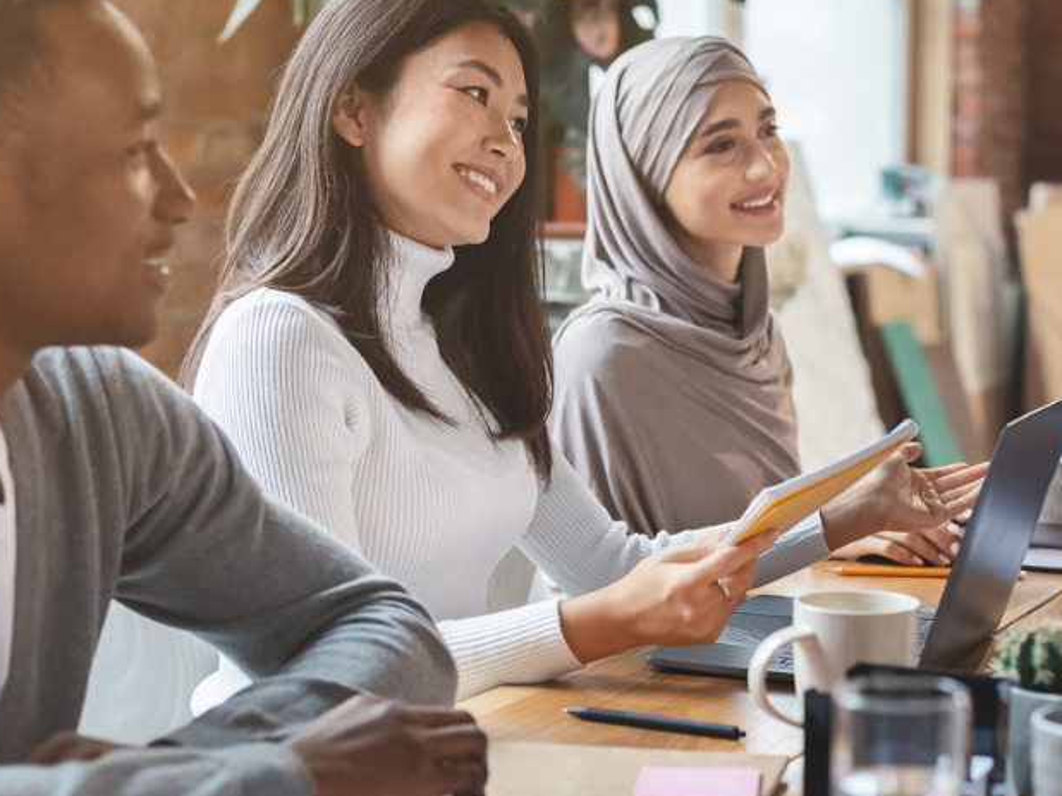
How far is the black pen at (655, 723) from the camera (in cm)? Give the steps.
Edge pixels: (565, 710), (746, 734)
True size parallel to the image plane ≈ 13.8 cm
Size in the image = √((746 − 565)² + (734 − 710)²) = 183 px
Focal length ≈ 1640 px
Distance from the camera = focal length × true size ÷ size in the image = 1640 × 13.8 ÷ 183 = 123.7 cm
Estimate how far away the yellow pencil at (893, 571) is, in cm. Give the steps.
Edge pixels: (837, 569), (950, 572)
True size parallel to the image plane ≈ 12.7 cm
Size in the image = √((950 − 837)² + (572 − 569)²) = 113 px
Distance from the camera = focal length × true size ÷ size in the image = 1640 × 12.7 ÷ 113 = 184.3 cm
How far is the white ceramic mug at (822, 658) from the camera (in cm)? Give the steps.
Edge pixels: (748, 691), (919, 601)
True size parallel to the image plane ≈ 13.6 cm
Size in the image = √((919 − 748)² + (691 − 601)²) = 193 px
Distance from the camera = focal length × true size ÷ size in the image = 1640 × 13.6 ÷ 193 = 115.6 cm
